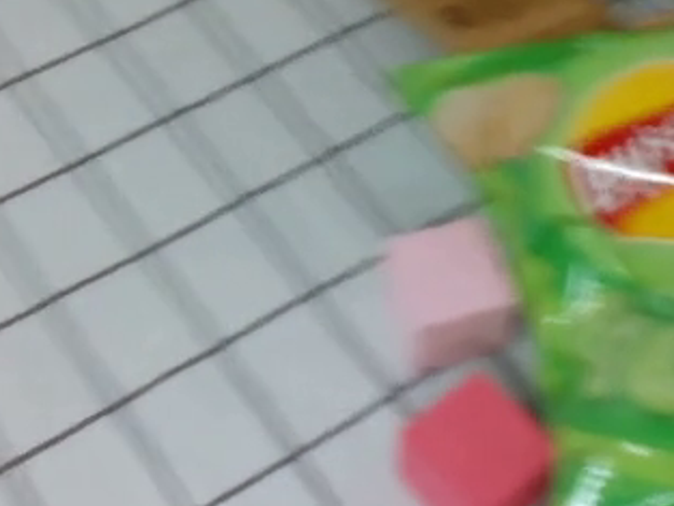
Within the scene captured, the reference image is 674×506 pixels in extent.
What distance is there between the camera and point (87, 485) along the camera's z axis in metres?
0.433

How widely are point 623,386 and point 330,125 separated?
177 mm

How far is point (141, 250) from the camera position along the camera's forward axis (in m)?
0.476

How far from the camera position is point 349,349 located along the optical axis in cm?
45.6

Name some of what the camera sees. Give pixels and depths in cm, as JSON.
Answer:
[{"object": "pink cube", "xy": [448, 291], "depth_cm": 43.0}, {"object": "red cube", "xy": [476, 459], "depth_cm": 39.9}]

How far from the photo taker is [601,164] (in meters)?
0.400

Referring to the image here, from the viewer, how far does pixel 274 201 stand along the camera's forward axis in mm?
487

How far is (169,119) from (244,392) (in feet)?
0.390

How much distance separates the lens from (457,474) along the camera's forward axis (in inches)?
15.61

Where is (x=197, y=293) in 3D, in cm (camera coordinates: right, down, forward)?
(-4.9, 1.4, 46.8)

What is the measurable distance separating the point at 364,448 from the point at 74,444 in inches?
3.76

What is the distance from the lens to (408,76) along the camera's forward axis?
45.9 cm

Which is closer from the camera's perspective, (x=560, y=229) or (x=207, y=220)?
(x=560, y=229)

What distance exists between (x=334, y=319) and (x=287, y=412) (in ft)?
0.125

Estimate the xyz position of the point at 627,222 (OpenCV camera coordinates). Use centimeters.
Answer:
(8.8, -0.9, 39.1)

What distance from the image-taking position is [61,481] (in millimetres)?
434

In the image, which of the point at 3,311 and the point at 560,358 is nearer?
the point at 560,358

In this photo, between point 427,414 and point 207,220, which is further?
point 207,220
